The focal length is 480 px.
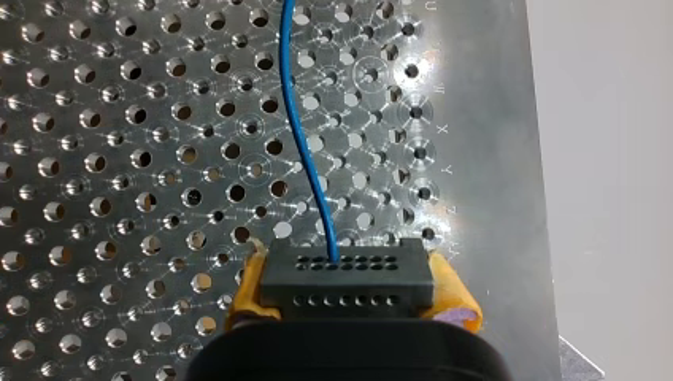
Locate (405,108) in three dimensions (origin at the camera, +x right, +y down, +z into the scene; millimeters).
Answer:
(33, -46, 233)

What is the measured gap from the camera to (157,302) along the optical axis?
0.723 feet

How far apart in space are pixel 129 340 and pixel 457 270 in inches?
6.23

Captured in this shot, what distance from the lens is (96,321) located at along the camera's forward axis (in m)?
0.22

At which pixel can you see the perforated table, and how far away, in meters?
[119,119], 0.218 meters

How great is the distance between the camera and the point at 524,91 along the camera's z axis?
24.0cm

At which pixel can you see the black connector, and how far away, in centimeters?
(349, 275), 10.9 centimeters

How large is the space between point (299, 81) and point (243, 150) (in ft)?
0.14

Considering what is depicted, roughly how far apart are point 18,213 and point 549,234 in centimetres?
25.4

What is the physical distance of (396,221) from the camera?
0.763 ft

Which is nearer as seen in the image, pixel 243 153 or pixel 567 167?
pixel 243 153

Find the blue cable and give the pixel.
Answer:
(307, 159)

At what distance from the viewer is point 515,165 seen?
0.24 m

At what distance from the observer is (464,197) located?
23.7cm

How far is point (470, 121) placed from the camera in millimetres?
237

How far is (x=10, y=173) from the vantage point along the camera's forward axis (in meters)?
0.21

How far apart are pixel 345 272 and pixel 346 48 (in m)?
0.15

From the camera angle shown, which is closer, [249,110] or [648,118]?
[249,110]

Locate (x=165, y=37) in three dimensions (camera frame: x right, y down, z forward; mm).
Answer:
(-79, -76, 220)
